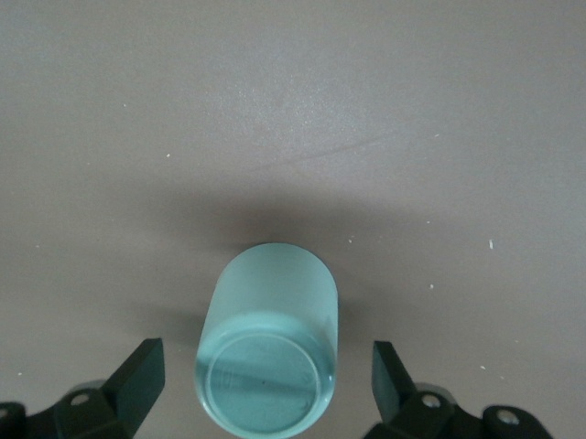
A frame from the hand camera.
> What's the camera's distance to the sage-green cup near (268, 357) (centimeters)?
13.2 cm
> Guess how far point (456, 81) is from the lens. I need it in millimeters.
196 mm
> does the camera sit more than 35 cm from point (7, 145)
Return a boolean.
false
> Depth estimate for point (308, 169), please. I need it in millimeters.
204 mm
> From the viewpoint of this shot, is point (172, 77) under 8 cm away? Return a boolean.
false
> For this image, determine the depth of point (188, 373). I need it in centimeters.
22.5 cm
